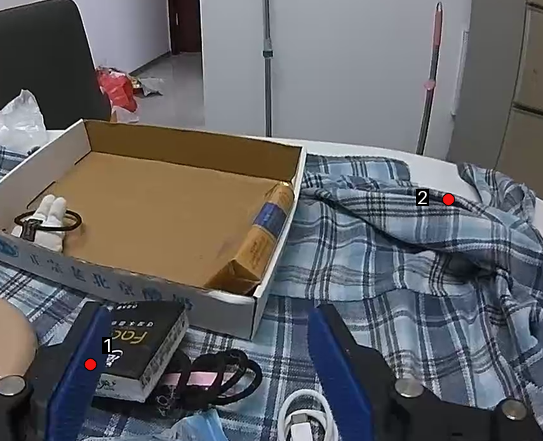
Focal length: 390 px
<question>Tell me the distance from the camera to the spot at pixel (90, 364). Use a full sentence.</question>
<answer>The distance from the camera to the spot at pixel (90, 364) is 9.1 cm.</answer>
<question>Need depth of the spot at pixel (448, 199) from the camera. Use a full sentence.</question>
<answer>The z-distance from the camera to the spot at pixel (448, 199) is 30.7 cm.</answer>
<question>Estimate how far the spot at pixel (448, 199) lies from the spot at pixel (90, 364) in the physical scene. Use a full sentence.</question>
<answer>The direct distance between the spot at pixel (90, 364) and the spot at pixel (448, 199) works out to 29.8 cm.</answer>
